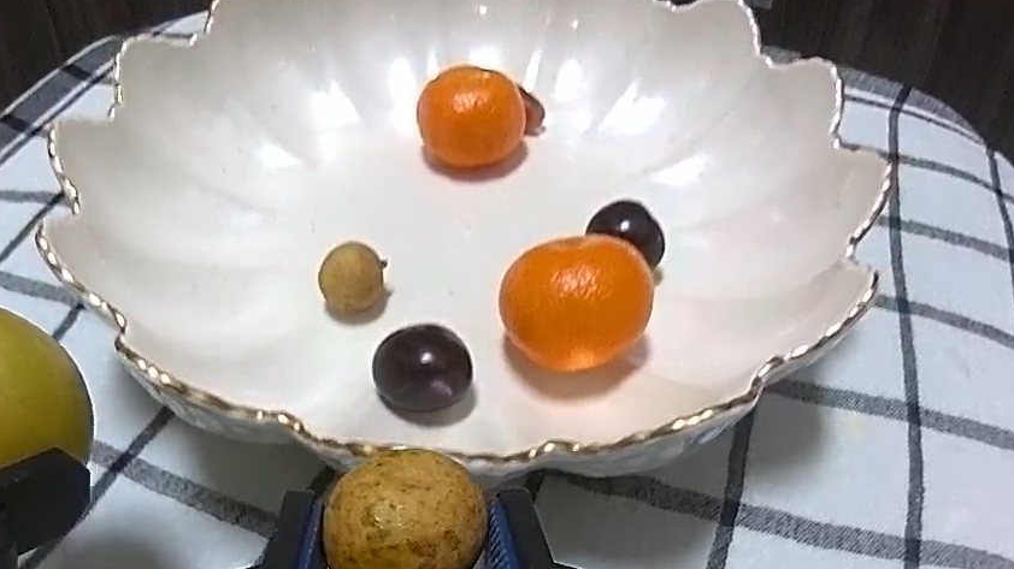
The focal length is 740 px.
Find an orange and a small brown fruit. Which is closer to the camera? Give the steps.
Orange: at (577, 300), depth ≈ 20.5 cm
Small brown fruit: at (349, 272), depth ≈ 24.1 cm
Compare the depths: 20.5 < 24.1
Closer to the camera: orange
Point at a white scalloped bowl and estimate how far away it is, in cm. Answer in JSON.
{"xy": [263, 142], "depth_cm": 31.6}
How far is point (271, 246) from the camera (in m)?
0.28
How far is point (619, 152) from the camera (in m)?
0.30
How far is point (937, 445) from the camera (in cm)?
19.7
